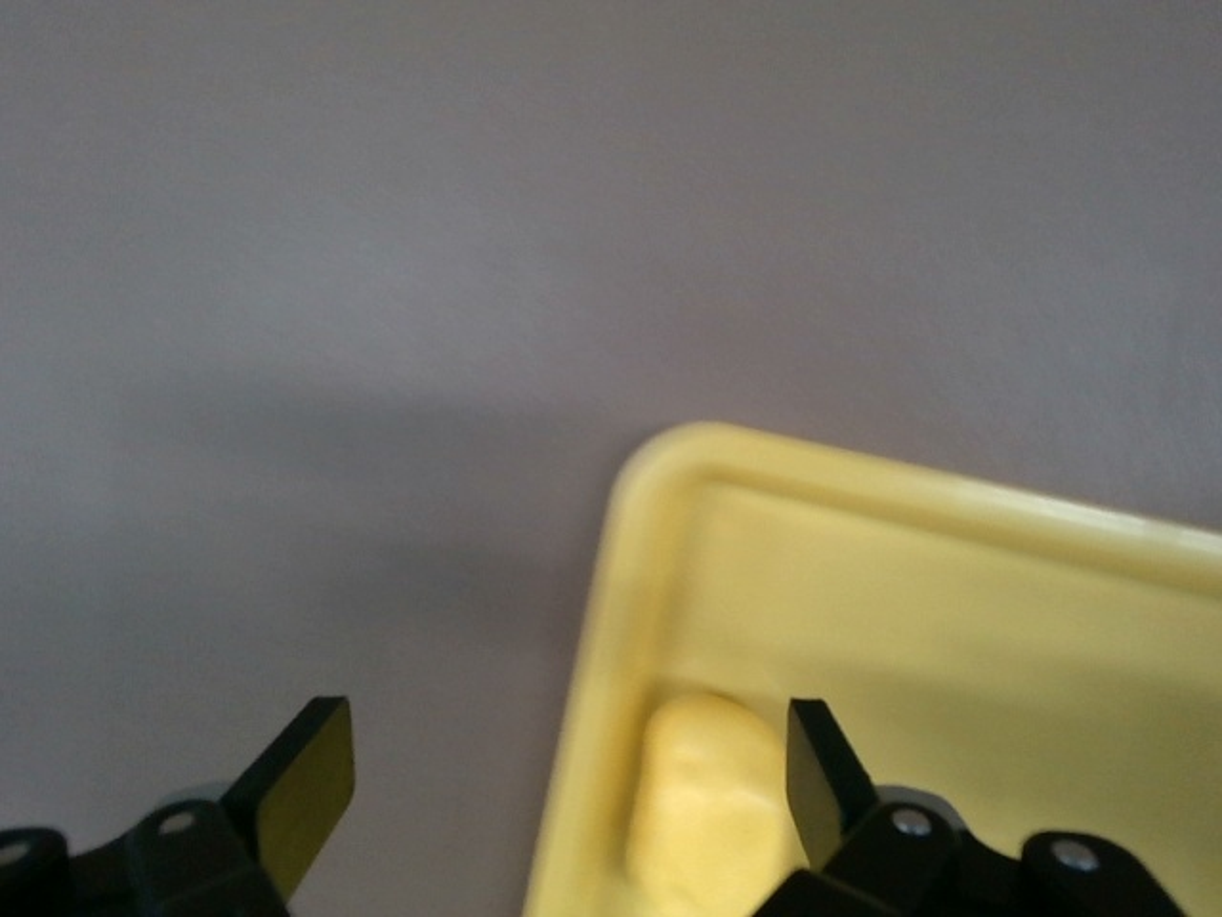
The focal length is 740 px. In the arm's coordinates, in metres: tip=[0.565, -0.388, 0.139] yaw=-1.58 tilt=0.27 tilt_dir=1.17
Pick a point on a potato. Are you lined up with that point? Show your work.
Potato: pixel (705, 803)
Going straight down, the gripper lands at: (680, 623)
Offset right in the image: about 0.015 m
Offset up in the image: about -0.055 m
Image right, in the arm's axes = (cos(yaw), sin(yaw)) = (cos(-1.58), sin(-1.58)) = (-0.009, -1.000)
Image up, in the arm's axes = (-sin(yaw), cos(yaw)) = (1.000, -0.009)
Move = offset right * image right + offset up * image up = 0.015 * (-0.009, -1.000) + (-0.055) * (1.000, -0.009) = (-0.055, -0.015) m
Target = tip + move = (0.565, -0.388) + (-0.055, -0.015) = (0.510, -0.403) m
Distance to move = sqrt((-0.055)^2 + (-0.015)^2) = 0.057 m
Lined up (within 0.02 m)? 0.057 >= 0.02, so no
